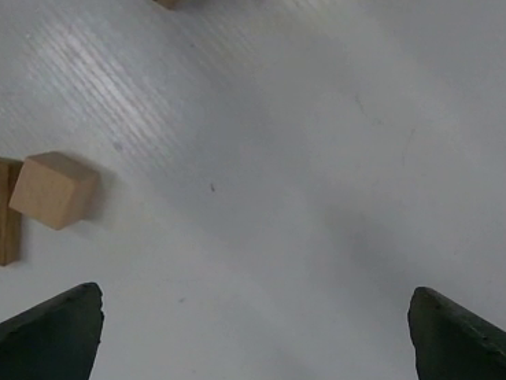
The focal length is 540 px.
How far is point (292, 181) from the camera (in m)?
0.292
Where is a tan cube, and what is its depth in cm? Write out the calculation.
Position in the image: (56, 185)
Edge pixels: (20, 174), (87, 205)
Apparent size = sqrt((87 - 20)**2 + (205 - 174)**2) = 74 px
True size ~ 3.8 cm
Depth = focal length * true size / apparent size = 540 * 3.8 / 74 = 27.7 cm
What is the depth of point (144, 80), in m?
0.286
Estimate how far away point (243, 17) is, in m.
0.275
